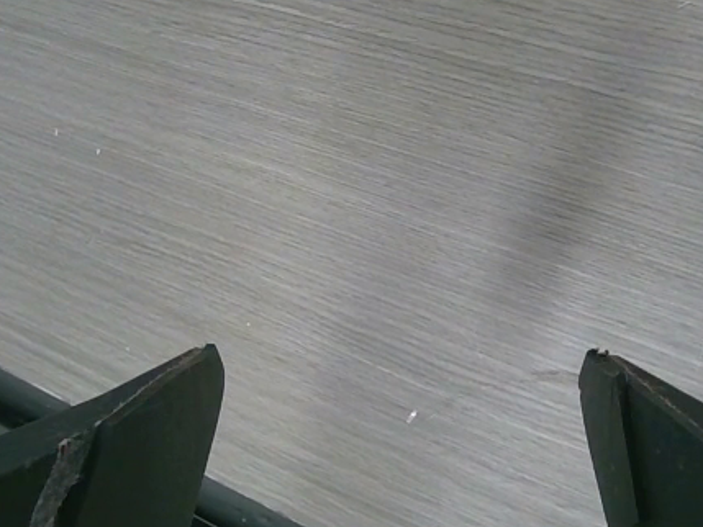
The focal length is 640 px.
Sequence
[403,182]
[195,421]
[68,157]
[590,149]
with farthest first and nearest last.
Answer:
[68,157] > [403,182] > [590,149] > [195,421]

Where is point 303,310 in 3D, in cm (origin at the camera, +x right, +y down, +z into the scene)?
(-2.6, 2.7, 36.9)

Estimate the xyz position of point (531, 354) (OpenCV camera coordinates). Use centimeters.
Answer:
(9.2, 4.6, 31.9)

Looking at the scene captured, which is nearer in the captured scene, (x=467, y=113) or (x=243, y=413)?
(x=467, y=113)

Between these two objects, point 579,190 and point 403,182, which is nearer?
point 579,190

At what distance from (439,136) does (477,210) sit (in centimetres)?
4.2

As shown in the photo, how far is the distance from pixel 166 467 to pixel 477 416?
24.1 cm

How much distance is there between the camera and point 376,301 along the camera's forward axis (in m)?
0.350

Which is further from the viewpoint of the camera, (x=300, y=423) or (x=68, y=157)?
(x=68, y=157)

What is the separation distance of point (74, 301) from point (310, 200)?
18.6 cm

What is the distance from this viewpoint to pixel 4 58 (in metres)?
0.435

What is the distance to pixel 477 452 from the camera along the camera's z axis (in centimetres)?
33.7

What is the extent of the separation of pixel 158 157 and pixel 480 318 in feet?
0.704

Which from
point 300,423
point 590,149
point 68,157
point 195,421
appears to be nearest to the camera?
point 195,421

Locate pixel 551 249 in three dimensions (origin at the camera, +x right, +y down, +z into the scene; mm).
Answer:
(99, -7, 309)

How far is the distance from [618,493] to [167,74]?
0.346 metres

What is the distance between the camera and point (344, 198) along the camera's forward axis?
13.82 inches

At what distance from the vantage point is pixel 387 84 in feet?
1.095

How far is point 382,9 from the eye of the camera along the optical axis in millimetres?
330

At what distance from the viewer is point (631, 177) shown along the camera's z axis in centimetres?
29.1

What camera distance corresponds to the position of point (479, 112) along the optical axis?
1.038ft

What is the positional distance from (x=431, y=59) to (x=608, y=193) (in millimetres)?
110

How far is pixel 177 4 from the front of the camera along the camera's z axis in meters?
0.379
